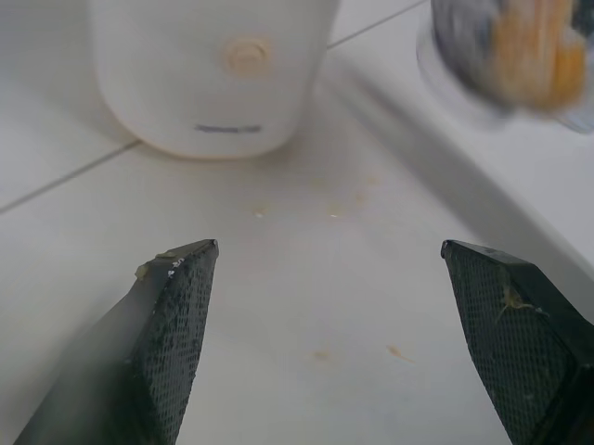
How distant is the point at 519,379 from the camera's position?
6.7 cm

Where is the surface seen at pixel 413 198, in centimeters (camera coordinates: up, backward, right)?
(2.0, -27.7, 8.8)

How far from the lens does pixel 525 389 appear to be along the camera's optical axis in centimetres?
6.5

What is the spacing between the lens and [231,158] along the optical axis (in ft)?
0.776

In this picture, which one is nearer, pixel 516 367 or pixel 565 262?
pixel 516 367

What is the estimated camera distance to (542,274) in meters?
0.072

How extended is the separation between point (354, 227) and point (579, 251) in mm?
220

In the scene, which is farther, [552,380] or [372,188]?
[372,188]

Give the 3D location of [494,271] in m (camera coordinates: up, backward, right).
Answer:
(-0.010, -0.076, 0.041)

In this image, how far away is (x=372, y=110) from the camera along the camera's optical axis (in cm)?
31.1

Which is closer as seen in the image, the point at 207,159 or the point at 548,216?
the point at 207,159

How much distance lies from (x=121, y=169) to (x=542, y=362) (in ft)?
0.714

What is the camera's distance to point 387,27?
37.9 cm

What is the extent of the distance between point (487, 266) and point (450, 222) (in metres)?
0.214

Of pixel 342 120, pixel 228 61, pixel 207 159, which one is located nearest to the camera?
pixel 228 61

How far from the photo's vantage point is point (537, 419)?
0.204ft

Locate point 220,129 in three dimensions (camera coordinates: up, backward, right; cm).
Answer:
(5.5, -21.3, -4.4)

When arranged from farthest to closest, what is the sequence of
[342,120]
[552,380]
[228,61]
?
[342,120], [228,61], [552,380]

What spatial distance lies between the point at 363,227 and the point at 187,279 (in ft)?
0.596

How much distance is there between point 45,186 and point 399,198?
0.225 meters

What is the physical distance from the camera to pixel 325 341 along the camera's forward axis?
0.190 metres

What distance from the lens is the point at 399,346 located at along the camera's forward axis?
0.195m

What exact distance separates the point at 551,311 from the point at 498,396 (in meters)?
0.022
